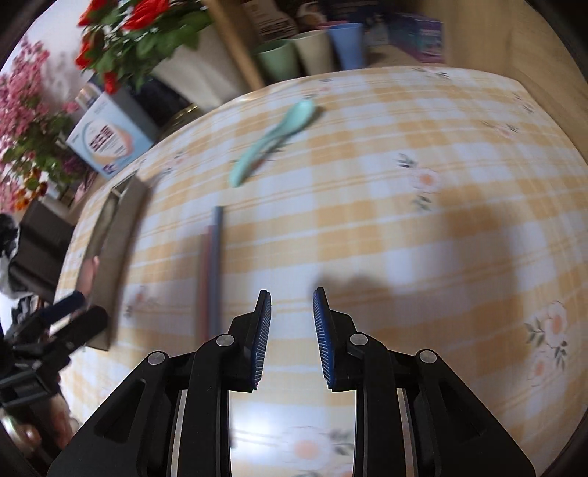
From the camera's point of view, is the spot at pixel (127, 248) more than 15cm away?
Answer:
Yes
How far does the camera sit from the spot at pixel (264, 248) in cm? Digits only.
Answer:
19.0
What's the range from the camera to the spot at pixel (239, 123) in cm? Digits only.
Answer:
31.6
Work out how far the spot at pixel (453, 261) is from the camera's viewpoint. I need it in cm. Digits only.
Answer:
13.2
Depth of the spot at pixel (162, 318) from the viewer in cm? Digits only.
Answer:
19.3
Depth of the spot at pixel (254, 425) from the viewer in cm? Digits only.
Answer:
12.3
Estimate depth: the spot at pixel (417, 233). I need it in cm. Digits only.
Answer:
15.2
